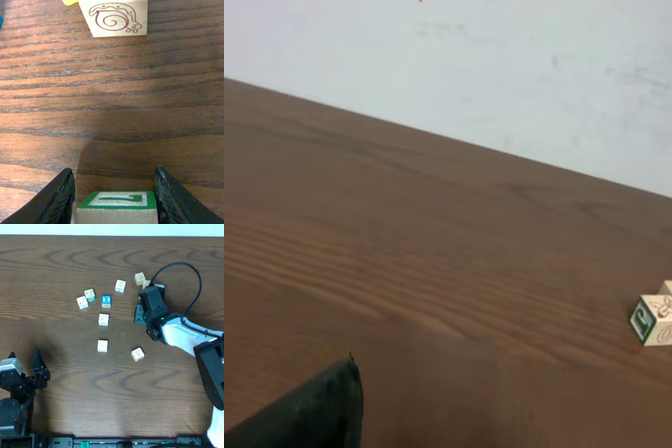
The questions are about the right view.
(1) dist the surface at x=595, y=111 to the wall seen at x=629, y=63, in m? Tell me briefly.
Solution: roughly 0.069 m
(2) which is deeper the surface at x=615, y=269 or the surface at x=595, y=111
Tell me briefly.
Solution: The surface at x=595, y=111, by depth.
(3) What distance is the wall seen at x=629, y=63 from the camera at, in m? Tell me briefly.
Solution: About 0.503 m from the camera.
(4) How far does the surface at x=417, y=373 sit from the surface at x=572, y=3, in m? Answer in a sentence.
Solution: It's about 0.432 m.
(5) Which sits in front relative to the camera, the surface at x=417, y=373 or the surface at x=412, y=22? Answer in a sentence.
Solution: The surface at x=417, y=373 is nearer the lens.
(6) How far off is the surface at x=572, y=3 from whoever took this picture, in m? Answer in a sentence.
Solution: It's about 0.490 m away.
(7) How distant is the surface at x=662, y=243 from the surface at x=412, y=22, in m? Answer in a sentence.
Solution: I'd say 0.395 m.
